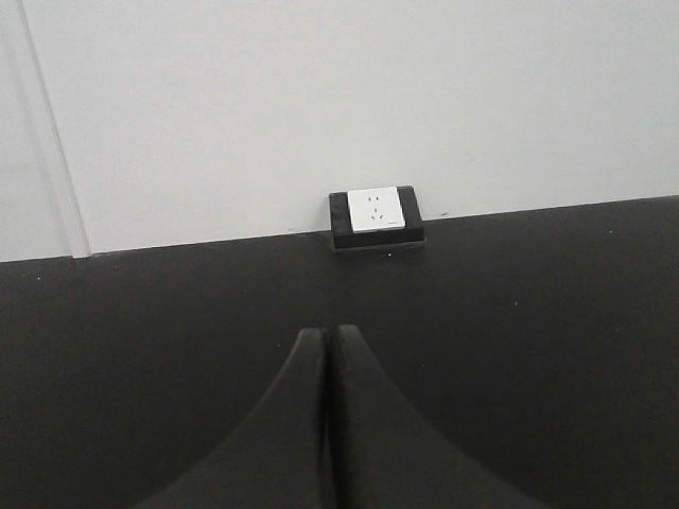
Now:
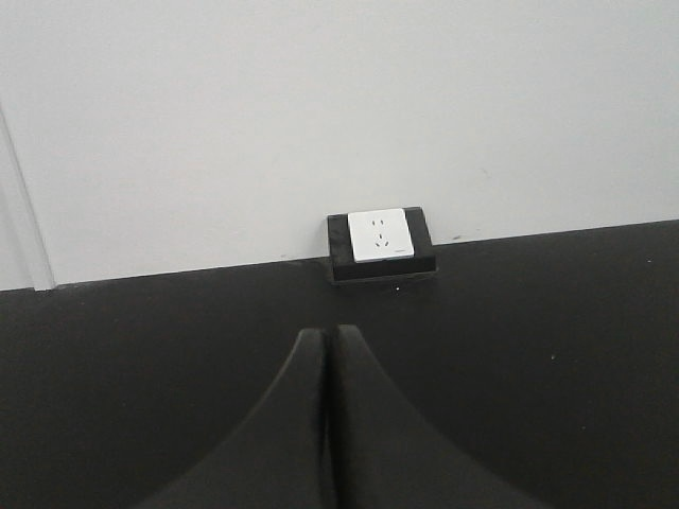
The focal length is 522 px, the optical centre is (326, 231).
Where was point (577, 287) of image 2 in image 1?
[544, 252]
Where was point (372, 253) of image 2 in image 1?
[368, 225]
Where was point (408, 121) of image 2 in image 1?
[401, 110]
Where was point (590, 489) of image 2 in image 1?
[533, 392]
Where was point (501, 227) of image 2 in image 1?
[483, 205]
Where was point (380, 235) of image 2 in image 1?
[375, 210]
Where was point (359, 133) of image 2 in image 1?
[357, 120]
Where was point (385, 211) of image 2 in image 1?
[380, 189]
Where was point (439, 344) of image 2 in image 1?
[423, 295]
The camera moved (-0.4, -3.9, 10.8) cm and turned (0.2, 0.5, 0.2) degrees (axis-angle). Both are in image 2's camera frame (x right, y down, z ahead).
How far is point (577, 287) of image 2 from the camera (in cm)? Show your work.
In image 1: (544, 252)
Lens distortion: small
Corrected for the turn = (544, 252) rotated by (-0.2, -0.5, -0.2) degrees = (539, 253)
Disparity in x = 539 − 577 = -38 px
Pixels from centre = 539 − 326 = 213 px
Depth = (focal length × move right − pixels from centre × move ahead) / disparity = (522 × (-0.4) − 213 × 10.8) / (-38) = (-208.8 − 2300.4) / (-38) = -2509.2 / (-38) = 66.0 cm
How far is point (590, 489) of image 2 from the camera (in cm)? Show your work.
In image 1: (533, 392)
Lens distortion: small
Corrected for the turn = (533, 392) rotated by (-0.2, -0.5, -0.2) degrees = (529, 393)
Disparity in y = 393 − 489 = -96 px
Pixels from centre = 393 − 231 = 162 px
Depth = (focal length × move down − pixels from centre × move ahead) / disparity = (522 × (-3.9) − 162 × 10.8) / (-96) = (-2035.8 − 1749.6) / (-96) = -3785.4 / (-96) = 39.4 cm
